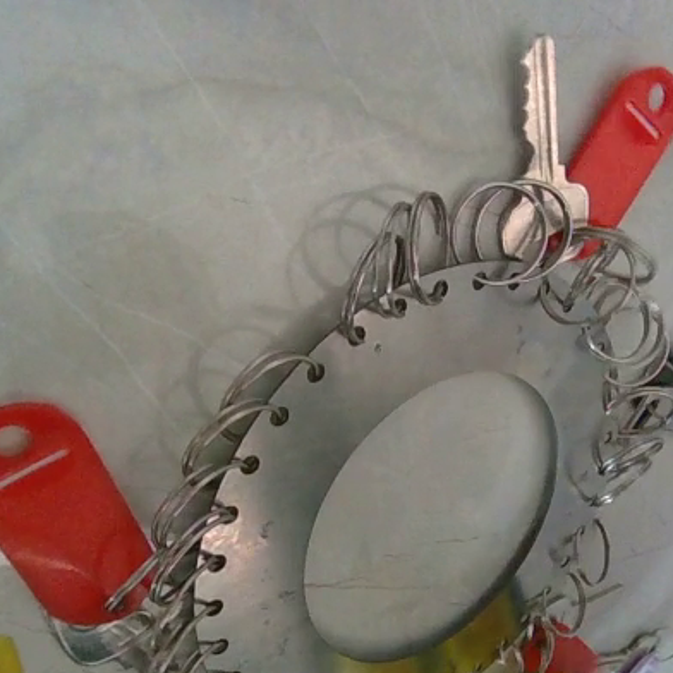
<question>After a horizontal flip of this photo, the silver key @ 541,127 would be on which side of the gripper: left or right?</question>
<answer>Left.</answer>
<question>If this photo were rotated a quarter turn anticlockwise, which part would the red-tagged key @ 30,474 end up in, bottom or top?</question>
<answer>Bottom.</answer>
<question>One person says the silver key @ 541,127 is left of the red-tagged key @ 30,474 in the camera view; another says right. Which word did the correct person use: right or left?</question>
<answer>Right.</answer>
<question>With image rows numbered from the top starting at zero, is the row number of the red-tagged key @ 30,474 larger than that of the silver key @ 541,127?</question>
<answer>Yes.</answer>
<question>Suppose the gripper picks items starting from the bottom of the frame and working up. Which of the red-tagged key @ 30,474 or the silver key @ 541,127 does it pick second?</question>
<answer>The silver key.</answer>
